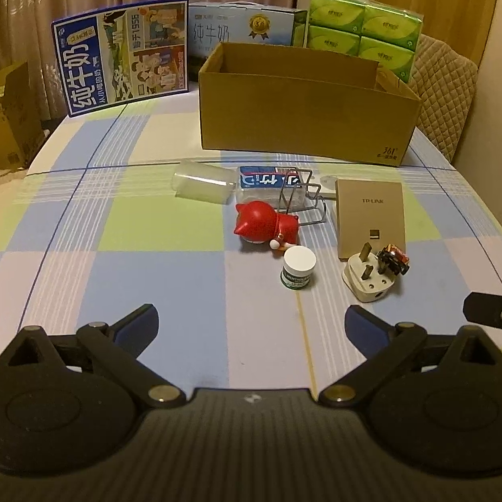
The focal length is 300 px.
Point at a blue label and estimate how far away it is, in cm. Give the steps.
Position in the image: (263, 176)
Opposite edges: (240, 177), (299, 177)
Size in the image = 299 - 240 = 59 px
True size: about 7.3 cm
Distance = focal length * true size / size in the image = 300 * 7.3 / 59 = 37.1 cm
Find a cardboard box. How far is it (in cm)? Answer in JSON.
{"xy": [270, 98], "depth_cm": 38.1}
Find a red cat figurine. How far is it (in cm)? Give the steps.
Position in the image: (259, 224)
Opposite edges: (237, 216), (297, 234)
Size in the image = sqrt((297 - 237)^2 + (234 - 216)^2) = 63 px
True size: about 6.5 cm
Distance = focal length * true size / size in the image = 300 * 6.5 / 63 = 31.0 cm
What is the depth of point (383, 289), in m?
0.270
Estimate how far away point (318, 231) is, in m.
0.346
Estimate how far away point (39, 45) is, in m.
1.072
